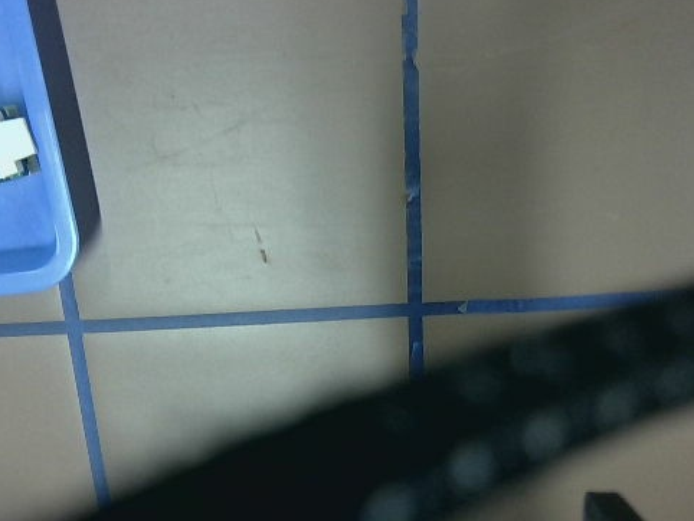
Point (20,323) is how far from the camera in cm?
Answer:
46.2
How far is point (532,285) located from point (532,53) in cm?
Answer:
15.2
For this image, determine the depth of point (532,53). [cm]
Answer:
42.2
What's the z-distance of point (546,143) from the camera in cm?
Answer:
43.7
Straight-line distance, point (569,105) to point (546,143) in cm?
Answer:
2.7
the depth at point (321,374) in cm?
Answer:
47.8
